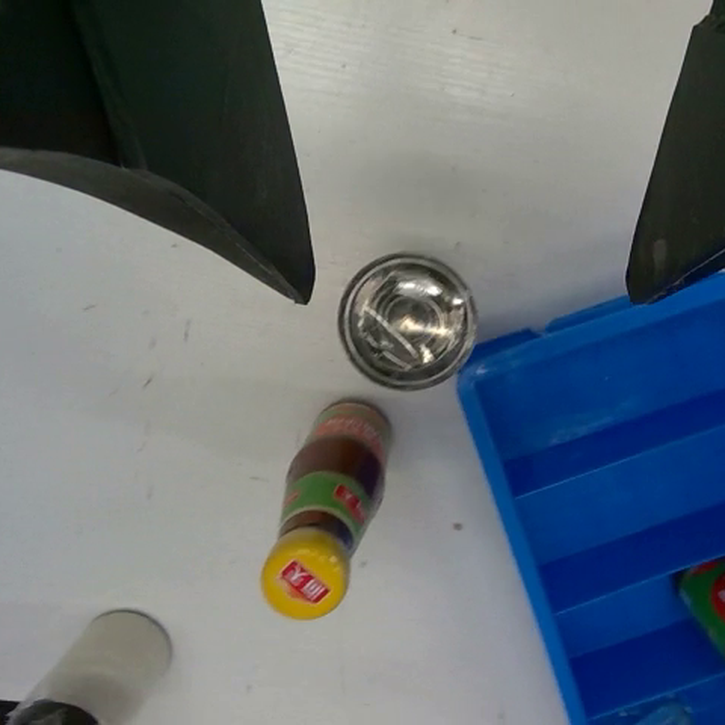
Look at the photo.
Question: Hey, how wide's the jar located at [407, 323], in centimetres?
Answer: 6.3

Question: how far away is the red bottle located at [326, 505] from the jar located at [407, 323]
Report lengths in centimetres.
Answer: 8.7

